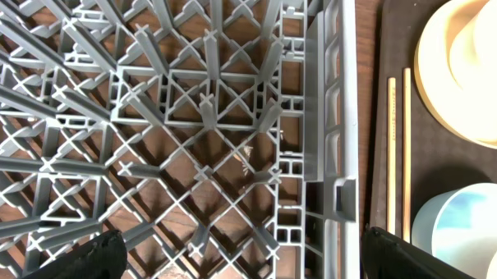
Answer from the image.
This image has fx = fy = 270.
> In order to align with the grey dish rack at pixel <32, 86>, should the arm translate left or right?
Left.
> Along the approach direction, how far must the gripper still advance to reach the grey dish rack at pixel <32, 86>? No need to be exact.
8 in.
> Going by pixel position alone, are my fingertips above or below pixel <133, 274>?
Above.
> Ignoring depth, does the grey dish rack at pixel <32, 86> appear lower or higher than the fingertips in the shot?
Higher.
